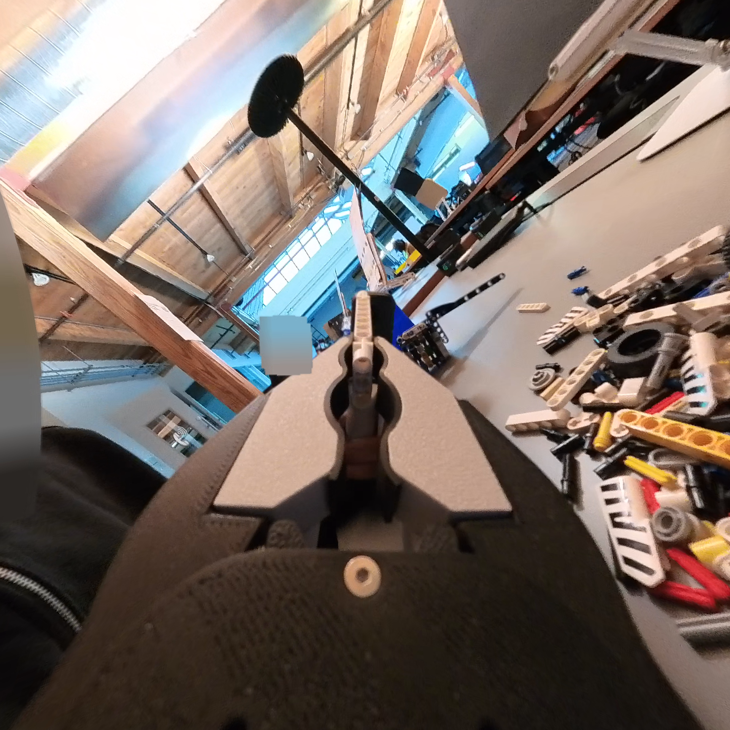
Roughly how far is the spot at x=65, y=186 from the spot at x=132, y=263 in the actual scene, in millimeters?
Estimated: 1747 millimeters.

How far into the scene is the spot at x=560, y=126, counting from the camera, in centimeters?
It's 177.0 centimeters away.

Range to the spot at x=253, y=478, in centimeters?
Maybe 7.0 centimeters.

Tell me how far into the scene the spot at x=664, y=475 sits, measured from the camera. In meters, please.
Looks like 0.104 meters.

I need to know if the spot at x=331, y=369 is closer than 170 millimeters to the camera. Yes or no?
Yes.

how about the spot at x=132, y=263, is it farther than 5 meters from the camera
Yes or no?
No.

